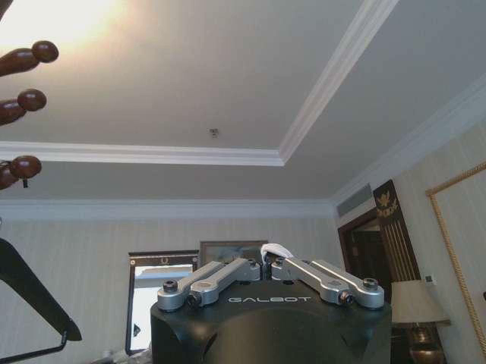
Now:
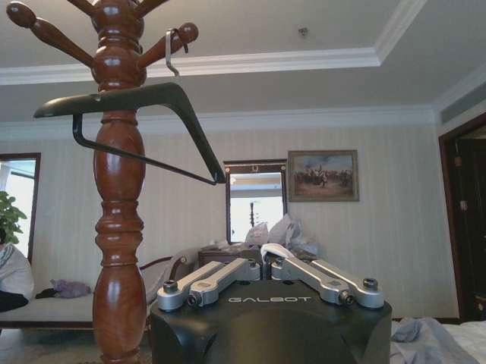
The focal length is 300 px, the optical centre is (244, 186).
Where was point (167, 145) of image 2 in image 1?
[62, 234]
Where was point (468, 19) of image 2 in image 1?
[347, 136]
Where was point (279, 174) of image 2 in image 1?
[190, 266]
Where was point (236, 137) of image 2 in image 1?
[145, 226]
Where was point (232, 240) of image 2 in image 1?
[133, 346]
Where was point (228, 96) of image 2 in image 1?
[138, 185]
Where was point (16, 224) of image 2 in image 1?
out of view
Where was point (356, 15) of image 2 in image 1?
[260, 123]
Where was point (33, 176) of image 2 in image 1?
out of view
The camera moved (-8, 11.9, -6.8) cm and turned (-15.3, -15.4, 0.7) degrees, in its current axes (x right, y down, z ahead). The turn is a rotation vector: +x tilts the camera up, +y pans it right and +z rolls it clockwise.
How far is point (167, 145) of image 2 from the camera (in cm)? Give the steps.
Same point in image 1: (62, 234)
Lens distortion: small
With the camera's turn undone = (62, 234) rotated by (15.3, 15.4, -0.7) degrees = (160, 154)
Disparity in y = 154 - 145 = 9 px, too small to triangulate
Depth by eye ~ 367.3 cm
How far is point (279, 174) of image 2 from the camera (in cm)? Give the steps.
Same point in image 1: (190, 266)
Lens distortion: small
With the camera's turn undone = (190, 266) rotated by (15.3, 15.4, -0.7) degrees = (273, 183)
Disparity in y = 183 - 174 = 9 px, too small to triangulate
Depth by eye ~ 351.5 cm
